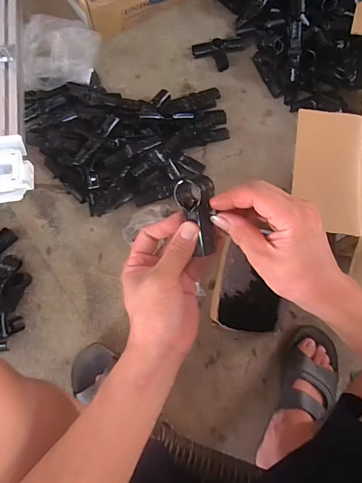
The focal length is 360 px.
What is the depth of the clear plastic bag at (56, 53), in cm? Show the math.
Edges: (21, 51), (99, 51)
Physical size ≈ 17.9 cm
Size in the image = 99 - 21 = 78 px
Depth = focal length * physical size / size in the image = 360 * 17.9 / 78 = 82.6 cm
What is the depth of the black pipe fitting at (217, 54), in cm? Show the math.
Edges: (193, 57), (244, 43)
Physical size ≈ 13.3 cm
Size in the image = sqrt((244 - 193)^2 + (57 - 43)^2) = 53 px
Depth = focal length * physical size / size in the image = 360 * 13.3 / 53 = 90.3 cm
